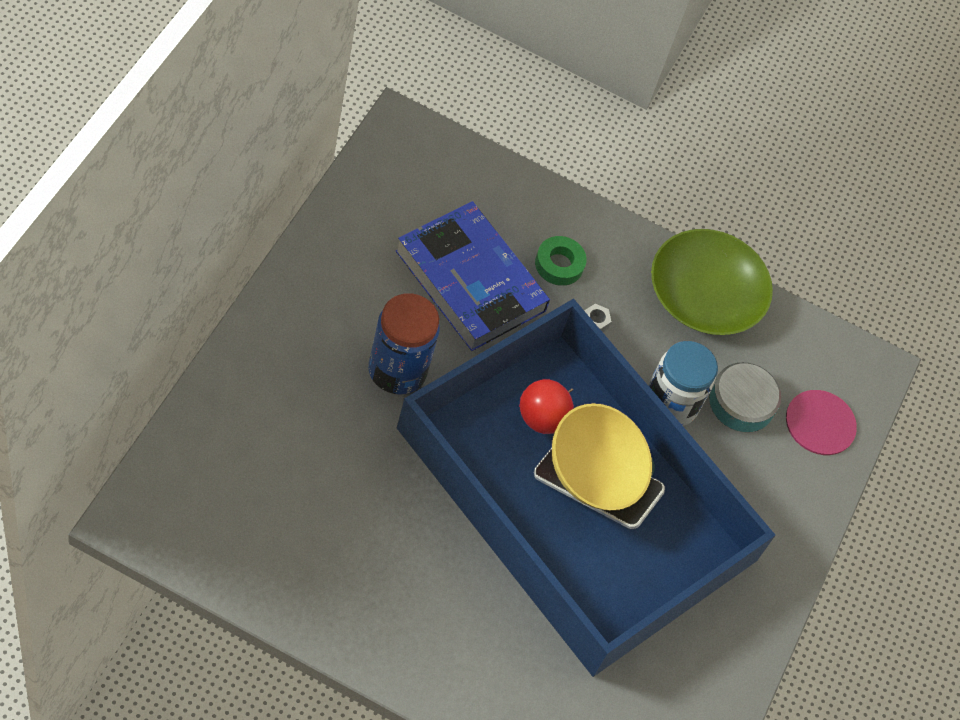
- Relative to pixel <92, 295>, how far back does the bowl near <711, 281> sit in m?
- 0.44 m.
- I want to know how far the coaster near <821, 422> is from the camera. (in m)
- 2.32 m.
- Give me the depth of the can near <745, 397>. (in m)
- 2.28 m.
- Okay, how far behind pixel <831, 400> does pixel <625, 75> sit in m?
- 1.27 m.
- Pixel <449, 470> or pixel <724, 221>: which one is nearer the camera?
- Pixel <449, 470>.
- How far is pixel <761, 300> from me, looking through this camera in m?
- 2.38 m.
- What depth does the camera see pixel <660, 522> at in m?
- 2.22 m.
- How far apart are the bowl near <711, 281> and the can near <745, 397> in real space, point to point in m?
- 0.19 m.
